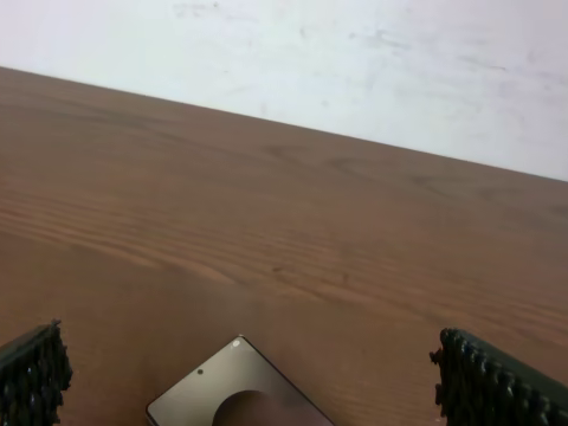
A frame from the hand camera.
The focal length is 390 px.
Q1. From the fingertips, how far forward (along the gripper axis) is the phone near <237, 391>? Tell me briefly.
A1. 9.0 cm.

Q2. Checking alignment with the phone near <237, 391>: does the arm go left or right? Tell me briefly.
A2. Left, judging by the image.

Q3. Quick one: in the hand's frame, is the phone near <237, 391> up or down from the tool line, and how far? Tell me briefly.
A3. I'd say 12.7 cm down.

